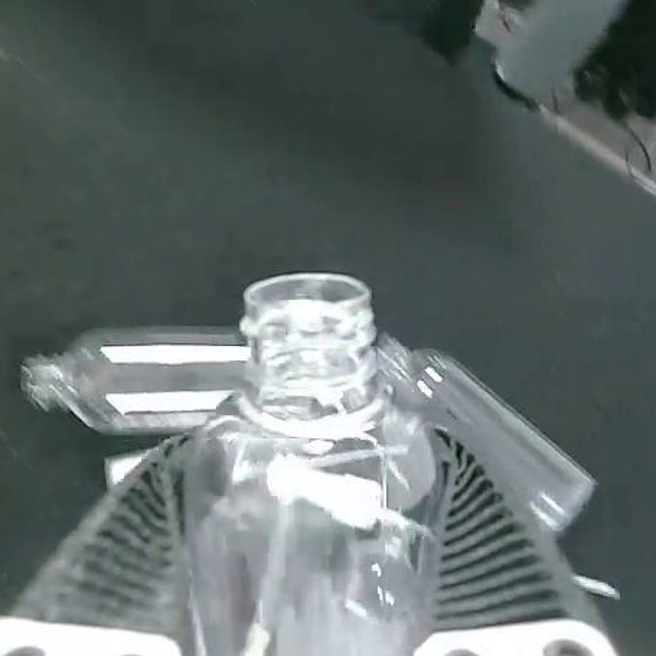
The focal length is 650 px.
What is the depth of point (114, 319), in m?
0.31
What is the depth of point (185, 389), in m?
0.28
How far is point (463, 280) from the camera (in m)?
0.35
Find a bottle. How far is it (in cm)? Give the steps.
Location: (129, 381)
Edge pixels: (135, 329), (135, 433)
Size in pixels = 433 - 329 = 104 px
Real size: about 4.5 cm
Depth = focal length * real size / size in pixels = 650 * 4.5 / 104 = 28.1 cm
